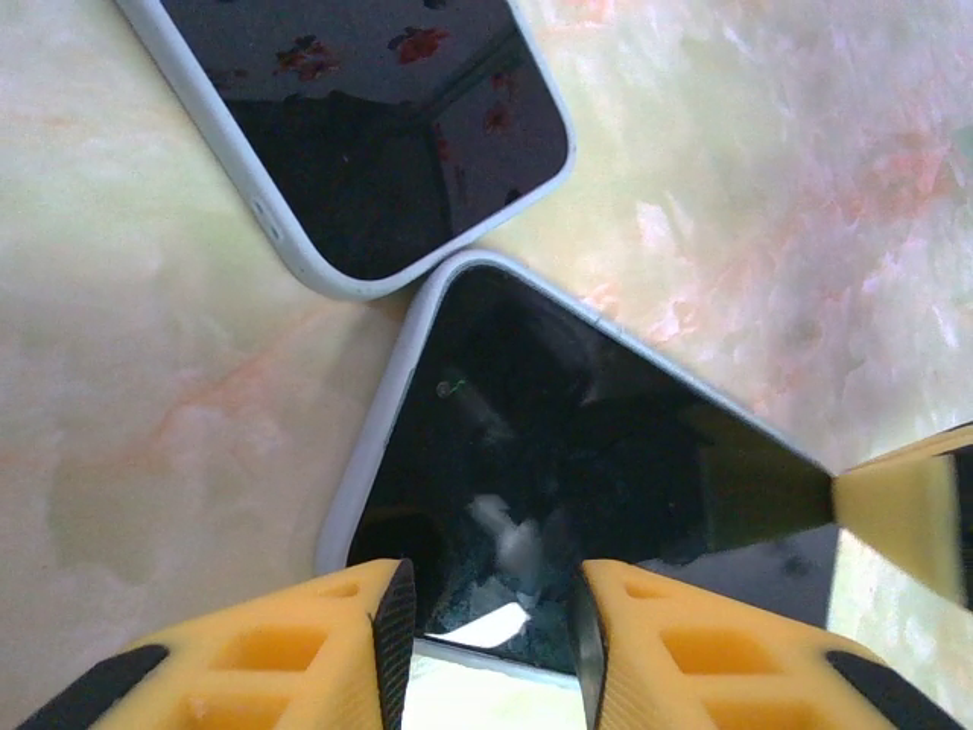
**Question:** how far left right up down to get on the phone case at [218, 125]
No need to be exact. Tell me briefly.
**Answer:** Approximately 2 inches left and 2 inches up.

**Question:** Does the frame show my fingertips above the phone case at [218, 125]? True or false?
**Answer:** False.

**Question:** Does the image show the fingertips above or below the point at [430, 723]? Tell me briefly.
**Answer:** In the image, the fingertips are above the point at [430, 723].

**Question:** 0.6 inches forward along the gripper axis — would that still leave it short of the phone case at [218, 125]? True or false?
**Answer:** True

